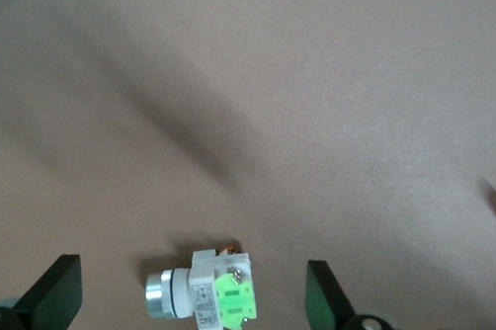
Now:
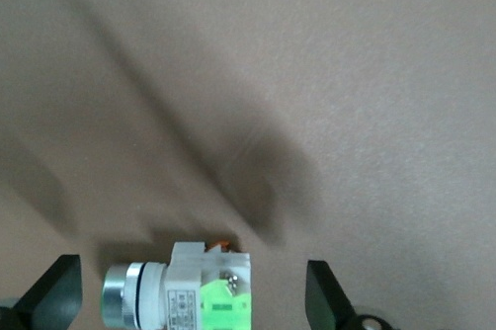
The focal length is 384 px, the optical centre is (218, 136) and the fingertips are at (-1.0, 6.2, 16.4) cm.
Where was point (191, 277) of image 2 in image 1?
[207, 274]
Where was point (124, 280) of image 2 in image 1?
[160, 283]
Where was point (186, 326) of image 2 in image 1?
[208, 310]
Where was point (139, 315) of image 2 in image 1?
[175, 307]
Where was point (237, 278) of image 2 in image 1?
[240, 271]
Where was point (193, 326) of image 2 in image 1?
[213, 309]
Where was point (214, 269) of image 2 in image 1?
[223, 267]
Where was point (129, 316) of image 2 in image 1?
[168, 309]
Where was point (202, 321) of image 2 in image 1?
[219, 305]
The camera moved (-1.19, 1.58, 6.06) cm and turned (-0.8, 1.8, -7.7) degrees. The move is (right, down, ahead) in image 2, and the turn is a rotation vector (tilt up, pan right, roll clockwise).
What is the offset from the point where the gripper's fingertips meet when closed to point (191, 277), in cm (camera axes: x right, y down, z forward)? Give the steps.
In image 1: (207, 274)
Lens distortion: small
With the camera's turn undone = (207, 274) rotated by (0.8, -1.8, 7.7) degrees = (177, 265)
Disparity in x = 177 − 191 = -14 px
Pixels from centre = 177 − 218 = -41 px
Depth = (focal length × move right − pixels from centre × move ahead) ÷ disparity = (384 × (-1.19) − (-41) × 6.06) ÷ (-14) = (-456.96 − (-248.46)) ÷ (-14) = -208.5 ÷ (-14) = 14.9 cm
Right of the camera = (x − centre x) × depth ÷ focal length = (191 − 218) × 14.9 ÷ 384 = -1.0 cm
Down from the camera = (y − centre y) × depth ÷ focal length = (277 − 136) × 14.9 ÷ 384 = 5.5 cm
Offset = (right, down, depth) − fingertips = (-1.0, 5.5, 14.9) − (-1.0, 6.2, 16.4) = (0.0, -0.7, -1.5) cm
Between the fingers? yes
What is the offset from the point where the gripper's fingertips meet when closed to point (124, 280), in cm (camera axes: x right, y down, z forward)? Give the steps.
In image 1: (160, 283)
Lens distortion: small
With the camera's turn undone = (160, 283) rotated by (0.8, -1.8, 7.7) degrees = (129, 268)
Disparity in y = 268 − 280 = -12 px
Pixels from centre = 268 − 136 = 132 px
Depth = (focal length × move down − pixels from centre × move ahead) ÷ disparity = (384 × 1.58 − 132 × 6.06) ÷ (-12) = (606.72 − 799.92) ÷ (-12) = -193.2 ÷ (-12) = 16.1 cm
Right of the camera = (x − centre x) × depth ÷ focal length = (124 − 218) × 16.1 ÷ 384 = -3.9 cm
Down from the camera = (y − centre y) × depth ÷ focal length = (280 − 136) × 16.1 ÷ 384 = 6.0 cm
Offset = (right, down, depth) − fingertips = (-3.9, 6.0, 16.1) − (-1.0, 6.2, 16.4) = (-2.9, -0.2, -0.3) cm
Between the fingers? maybe
